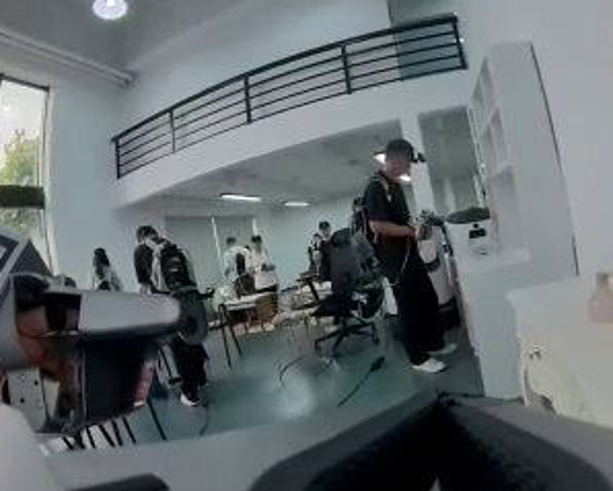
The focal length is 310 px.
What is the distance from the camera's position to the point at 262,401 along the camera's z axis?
2.331 metres

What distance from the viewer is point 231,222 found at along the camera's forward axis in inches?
272.88

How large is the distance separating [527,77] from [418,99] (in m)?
2.277

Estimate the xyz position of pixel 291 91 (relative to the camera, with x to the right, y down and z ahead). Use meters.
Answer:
(-0.302, -2.015, 4.057)

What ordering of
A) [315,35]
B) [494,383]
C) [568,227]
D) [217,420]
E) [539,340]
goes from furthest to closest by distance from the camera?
[315,35]
[217,420]
[494,383]
[568,227]
[539,340]

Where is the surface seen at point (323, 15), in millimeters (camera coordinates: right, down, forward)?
(3, -3195, 3905)

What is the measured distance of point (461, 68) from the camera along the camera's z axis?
3009mm

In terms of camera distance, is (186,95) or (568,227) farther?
(186,95)

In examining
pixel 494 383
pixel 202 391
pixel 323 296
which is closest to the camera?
pixel 494 383

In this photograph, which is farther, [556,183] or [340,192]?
[340,192]

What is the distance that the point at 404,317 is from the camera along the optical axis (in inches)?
85.41

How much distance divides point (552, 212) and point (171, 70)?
231.32 inches

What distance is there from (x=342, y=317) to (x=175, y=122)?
4002 mm

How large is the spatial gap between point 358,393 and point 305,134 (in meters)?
3.028

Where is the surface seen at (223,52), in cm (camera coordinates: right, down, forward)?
(-145.5, -287.0, 460.5)

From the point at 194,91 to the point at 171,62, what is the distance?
2.872 ft

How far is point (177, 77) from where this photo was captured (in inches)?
196.21

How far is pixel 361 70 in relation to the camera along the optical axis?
363.2 cm

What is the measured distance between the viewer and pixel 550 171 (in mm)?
1113

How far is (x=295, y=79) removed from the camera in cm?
402.2

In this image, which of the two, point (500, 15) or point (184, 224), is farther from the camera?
point (184, 224)

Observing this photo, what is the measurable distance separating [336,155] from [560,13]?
158.22 inches

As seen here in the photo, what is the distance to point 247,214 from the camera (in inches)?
272.07
